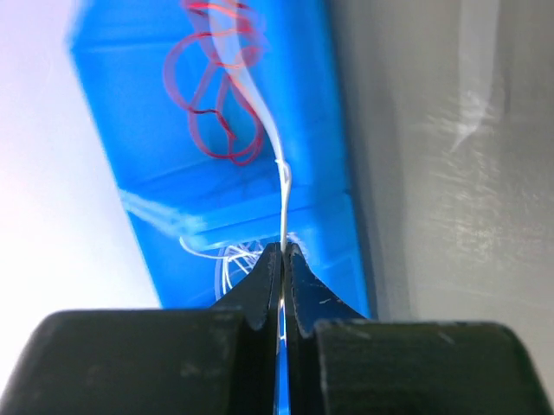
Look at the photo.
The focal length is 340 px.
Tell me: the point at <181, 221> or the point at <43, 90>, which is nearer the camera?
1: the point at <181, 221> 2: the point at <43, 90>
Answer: 1
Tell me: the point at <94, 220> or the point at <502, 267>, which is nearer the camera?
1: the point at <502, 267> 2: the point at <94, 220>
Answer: 1
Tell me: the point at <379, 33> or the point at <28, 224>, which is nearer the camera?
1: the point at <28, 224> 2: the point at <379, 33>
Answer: 2
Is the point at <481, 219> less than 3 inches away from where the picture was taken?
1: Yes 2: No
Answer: 2
